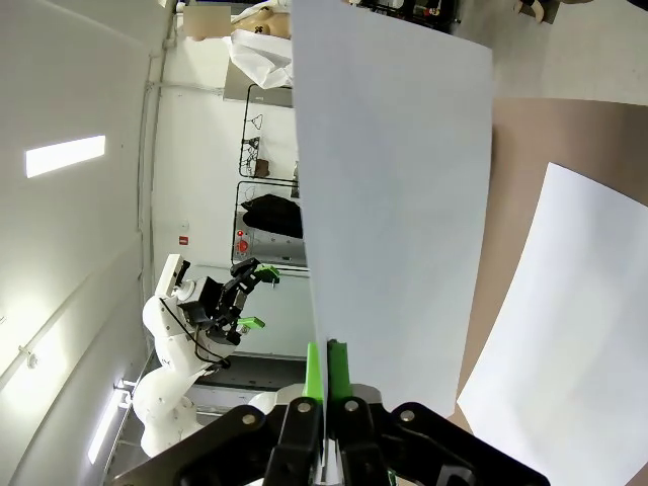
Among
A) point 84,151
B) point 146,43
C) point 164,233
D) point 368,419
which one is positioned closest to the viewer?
point 368,419

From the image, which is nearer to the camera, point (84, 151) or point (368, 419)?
point (368, 419)

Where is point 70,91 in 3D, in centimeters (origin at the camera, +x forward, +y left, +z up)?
(200.1, 185.2, 117.8)

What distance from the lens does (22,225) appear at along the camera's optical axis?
1722mm

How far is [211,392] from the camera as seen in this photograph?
4364mm

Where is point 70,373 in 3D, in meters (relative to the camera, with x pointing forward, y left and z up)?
(2.345, 2.072, -0.966)

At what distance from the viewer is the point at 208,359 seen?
0.65m

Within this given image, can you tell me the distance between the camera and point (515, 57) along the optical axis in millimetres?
1489

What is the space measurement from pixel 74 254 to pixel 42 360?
3.006 feet

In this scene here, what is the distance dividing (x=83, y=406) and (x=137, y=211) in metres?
2.21

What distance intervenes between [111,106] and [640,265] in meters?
3.59

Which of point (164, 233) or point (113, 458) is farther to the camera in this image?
point (164, 233)

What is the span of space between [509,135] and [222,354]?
60.9cm

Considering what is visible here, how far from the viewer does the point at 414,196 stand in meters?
0.15

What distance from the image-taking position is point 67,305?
7.698 feet

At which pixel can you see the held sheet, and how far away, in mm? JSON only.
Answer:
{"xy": [395, 192], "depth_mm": 145}

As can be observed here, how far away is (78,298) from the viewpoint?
2536 mm

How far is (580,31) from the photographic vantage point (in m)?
1.03
